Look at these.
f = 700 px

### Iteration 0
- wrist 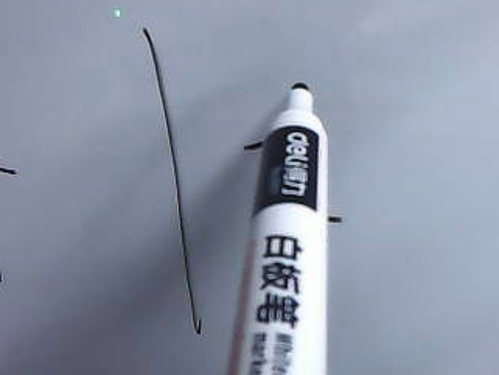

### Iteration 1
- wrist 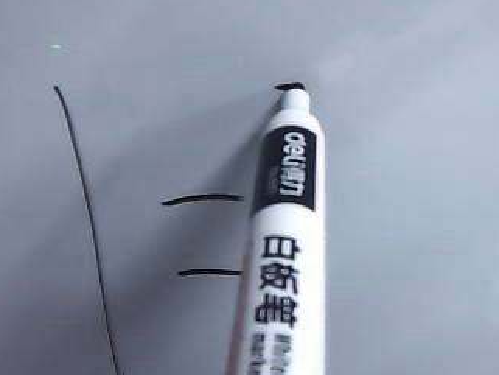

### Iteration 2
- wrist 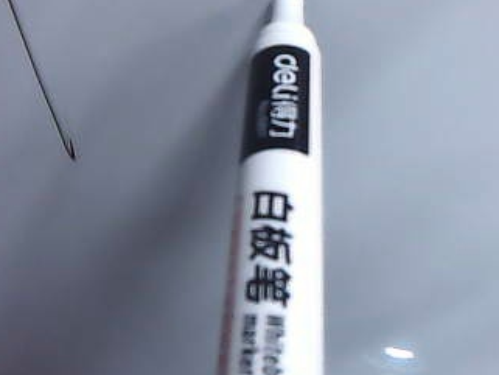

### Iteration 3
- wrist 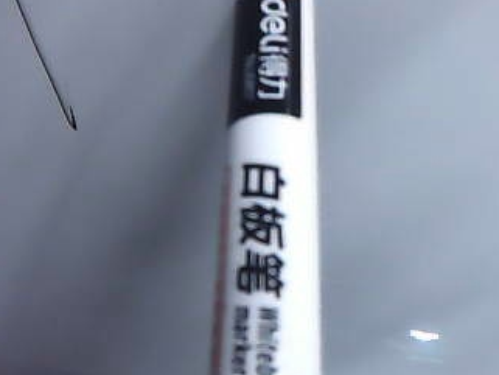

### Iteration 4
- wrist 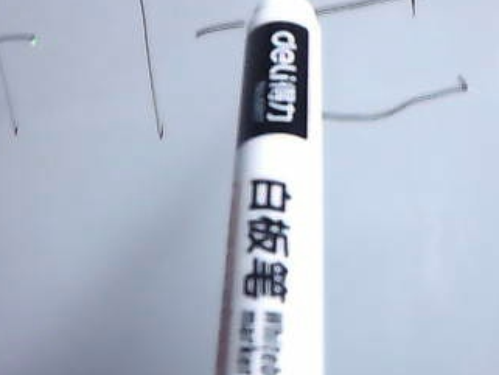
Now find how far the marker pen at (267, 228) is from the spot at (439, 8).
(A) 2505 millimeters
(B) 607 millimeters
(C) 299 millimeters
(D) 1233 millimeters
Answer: (C)
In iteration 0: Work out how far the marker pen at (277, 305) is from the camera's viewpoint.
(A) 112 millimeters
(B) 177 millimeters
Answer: (A)
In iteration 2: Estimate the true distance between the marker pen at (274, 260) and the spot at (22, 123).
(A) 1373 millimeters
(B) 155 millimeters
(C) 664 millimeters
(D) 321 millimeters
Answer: (B)
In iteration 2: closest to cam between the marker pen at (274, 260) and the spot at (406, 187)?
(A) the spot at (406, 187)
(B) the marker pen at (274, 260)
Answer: (B)
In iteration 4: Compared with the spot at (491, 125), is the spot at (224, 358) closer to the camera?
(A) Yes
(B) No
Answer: (A)
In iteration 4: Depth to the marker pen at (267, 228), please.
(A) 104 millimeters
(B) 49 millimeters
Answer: (A)
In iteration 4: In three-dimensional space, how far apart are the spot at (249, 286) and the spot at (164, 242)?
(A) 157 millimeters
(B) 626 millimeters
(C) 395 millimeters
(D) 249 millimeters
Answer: (C)
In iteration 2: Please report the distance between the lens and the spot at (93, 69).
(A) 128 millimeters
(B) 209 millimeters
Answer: (B)
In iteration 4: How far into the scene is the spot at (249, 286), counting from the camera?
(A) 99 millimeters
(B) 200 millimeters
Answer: (A)
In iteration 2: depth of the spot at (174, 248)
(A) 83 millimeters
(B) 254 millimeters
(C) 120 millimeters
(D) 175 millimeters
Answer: (B)
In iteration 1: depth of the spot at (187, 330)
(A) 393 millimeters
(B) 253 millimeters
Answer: (B)
